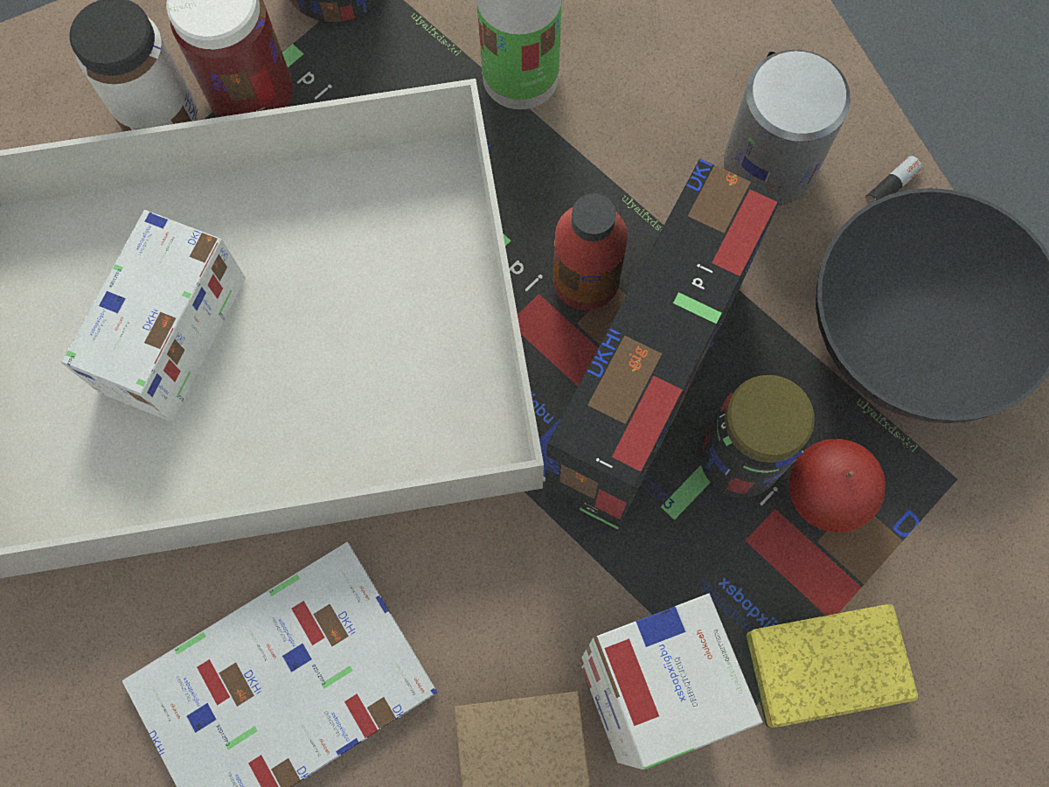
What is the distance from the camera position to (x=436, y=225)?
908 mm

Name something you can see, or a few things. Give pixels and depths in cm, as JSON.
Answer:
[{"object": "bowl", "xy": [936, 305], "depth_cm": 88.5}]

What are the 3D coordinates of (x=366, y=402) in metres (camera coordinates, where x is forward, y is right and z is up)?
(0.867, -0.118, -0.007)

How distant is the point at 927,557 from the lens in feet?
2.736

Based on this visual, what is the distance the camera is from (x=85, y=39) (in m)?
0.822

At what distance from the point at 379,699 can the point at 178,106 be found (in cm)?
47.5

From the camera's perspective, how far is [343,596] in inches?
32.10

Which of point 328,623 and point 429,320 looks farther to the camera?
point 429,320

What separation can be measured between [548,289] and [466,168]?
0.122 m

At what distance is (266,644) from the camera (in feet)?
2.645

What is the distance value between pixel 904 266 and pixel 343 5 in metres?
0.493

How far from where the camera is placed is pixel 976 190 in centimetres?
171.1

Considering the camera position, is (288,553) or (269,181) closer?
(288,553)

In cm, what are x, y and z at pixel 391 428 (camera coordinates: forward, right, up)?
(86.1, -9.9, -2.6)

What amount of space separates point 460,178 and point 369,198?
0.074 meters

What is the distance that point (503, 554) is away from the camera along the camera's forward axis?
83.7 centimetres

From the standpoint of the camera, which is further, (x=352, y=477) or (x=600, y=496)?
(x=352, y=477)

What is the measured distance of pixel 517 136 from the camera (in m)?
0.933
